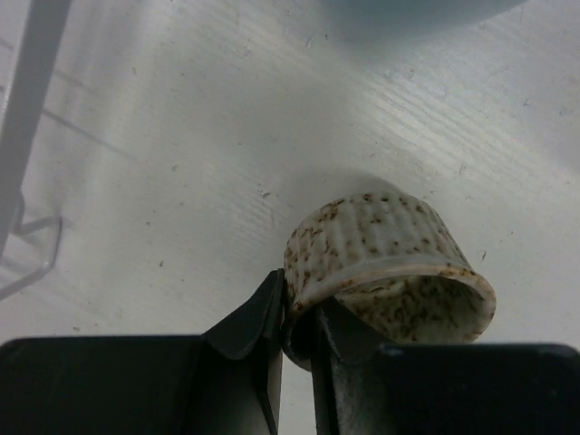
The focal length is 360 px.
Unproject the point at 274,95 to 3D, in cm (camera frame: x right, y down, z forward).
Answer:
(-1.0, -5.3, 14.9)

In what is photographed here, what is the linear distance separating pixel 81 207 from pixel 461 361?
188mm

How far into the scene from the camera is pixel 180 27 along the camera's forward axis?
0.475ft

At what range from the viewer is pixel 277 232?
168 millimetres

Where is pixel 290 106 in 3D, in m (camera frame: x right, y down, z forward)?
(-0.003, -0.049, 0.150)

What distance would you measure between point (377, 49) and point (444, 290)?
9.9 cm

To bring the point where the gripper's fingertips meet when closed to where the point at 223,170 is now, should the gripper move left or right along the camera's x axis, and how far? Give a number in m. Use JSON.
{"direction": "left", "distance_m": 0.032}

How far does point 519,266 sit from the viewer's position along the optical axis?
16.1cm

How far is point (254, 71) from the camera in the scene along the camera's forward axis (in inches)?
5.79

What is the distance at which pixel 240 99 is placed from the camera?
0.496ft

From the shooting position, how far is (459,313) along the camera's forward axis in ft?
0.440

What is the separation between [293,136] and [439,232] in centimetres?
7.2

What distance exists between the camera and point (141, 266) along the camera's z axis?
18.1cm

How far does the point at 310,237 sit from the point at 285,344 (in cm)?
3.6

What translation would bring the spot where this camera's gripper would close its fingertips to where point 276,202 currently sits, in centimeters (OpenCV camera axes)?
(-0.8, -2.7, 1.4)

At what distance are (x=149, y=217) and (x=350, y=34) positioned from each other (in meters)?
0.121

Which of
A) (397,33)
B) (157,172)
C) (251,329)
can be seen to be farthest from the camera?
(157,172)

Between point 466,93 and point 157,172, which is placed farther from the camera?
point 157,172

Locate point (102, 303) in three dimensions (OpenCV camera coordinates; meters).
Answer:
(-0.105, 0.043, 0.190)

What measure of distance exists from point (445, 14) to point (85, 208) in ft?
0.592

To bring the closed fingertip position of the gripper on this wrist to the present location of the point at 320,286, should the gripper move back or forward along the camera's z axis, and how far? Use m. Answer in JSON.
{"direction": "back", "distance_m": 0.044}

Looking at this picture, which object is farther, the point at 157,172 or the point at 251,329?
the point at 157,172

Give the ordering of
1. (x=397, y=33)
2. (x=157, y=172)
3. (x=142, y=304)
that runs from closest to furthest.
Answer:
(x=397, y=33)
(x=157, y=172)
(x=142, y=304)

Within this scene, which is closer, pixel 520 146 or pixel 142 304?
pixel 520 146

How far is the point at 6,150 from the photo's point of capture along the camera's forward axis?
0.556 ft

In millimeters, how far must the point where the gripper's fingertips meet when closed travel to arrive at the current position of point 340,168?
47

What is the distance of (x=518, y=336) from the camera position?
0.172 meters
